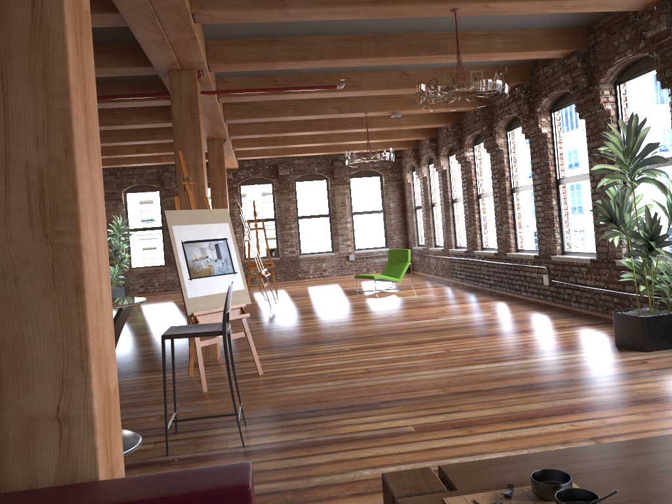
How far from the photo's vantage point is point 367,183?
52.3ft

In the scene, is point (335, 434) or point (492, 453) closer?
point (492, 453)

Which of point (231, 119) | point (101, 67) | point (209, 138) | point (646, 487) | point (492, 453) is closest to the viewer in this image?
point (646, 487)

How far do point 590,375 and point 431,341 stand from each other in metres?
2.01

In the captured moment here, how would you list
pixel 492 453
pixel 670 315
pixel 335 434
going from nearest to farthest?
1. pixel 492 453
2. pixel 335 434
3. pixel 670 315

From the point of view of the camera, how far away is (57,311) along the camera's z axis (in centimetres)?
173

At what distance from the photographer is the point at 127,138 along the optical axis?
10277mm

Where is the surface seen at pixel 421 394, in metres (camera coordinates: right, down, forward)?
(0.64, 1.26, 4.33)

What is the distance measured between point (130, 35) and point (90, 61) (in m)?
4.26

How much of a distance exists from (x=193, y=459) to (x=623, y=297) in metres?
5.14

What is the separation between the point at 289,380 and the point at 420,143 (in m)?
9.65

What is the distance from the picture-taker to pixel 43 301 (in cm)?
173

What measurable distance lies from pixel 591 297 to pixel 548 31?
3216 millimetres

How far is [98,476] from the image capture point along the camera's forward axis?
1.74 metres

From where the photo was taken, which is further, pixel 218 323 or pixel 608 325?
pixel 608 325

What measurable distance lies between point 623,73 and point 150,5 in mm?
5030

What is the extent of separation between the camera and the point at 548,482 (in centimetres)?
153

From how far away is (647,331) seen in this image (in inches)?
199

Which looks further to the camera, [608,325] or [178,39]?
[608,325]

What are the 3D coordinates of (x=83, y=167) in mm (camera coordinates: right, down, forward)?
(-787, -181, 1813)

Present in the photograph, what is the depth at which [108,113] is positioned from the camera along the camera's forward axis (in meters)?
8.83

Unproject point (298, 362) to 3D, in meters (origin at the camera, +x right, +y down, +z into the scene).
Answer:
(-0.37, 1.36, 5.73)

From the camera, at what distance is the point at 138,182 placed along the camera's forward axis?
14931 millimetres
